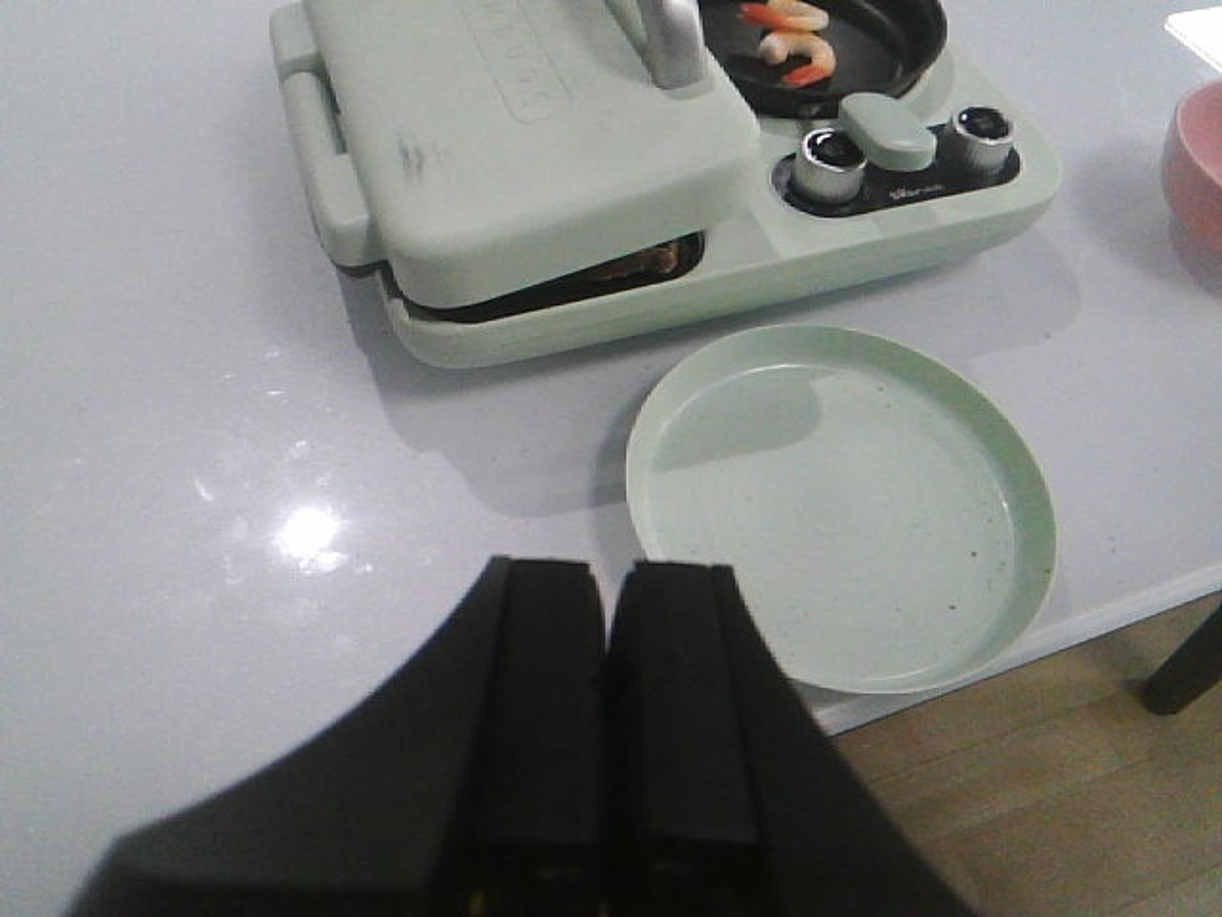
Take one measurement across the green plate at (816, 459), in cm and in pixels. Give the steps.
True size ≈ 18.4 cm
Edges: (683, 364), (1013, 641)
Size in pixels = √((1013 − 683)² + (641 − 364)²) = 431 px
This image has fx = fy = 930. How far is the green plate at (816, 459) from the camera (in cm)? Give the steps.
Depth = focal length × true size ÷ size in pixels = 930 × 18.4 ÷ 431 = 39.7 cm
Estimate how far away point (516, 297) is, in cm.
40.8
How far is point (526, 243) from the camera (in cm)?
37.7
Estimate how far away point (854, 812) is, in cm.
7.3
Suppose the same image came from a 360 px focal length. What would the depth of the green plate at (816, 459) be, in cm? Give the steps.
Depth = focal length × true size ÷ size in pixels = 360 × 18.4 ÷ 431 = 15.4 cm
